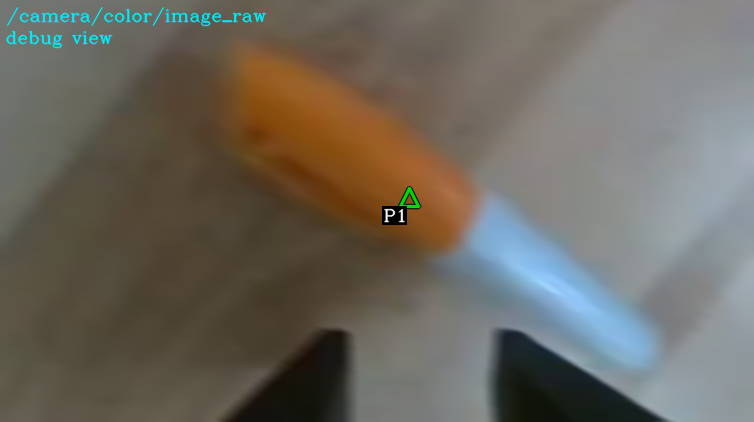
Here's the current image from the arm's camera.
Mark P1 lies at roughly 3.8 inches from the camera.
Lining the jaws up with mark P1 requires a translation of 0.1 inches to the left and 1.1 inches up.
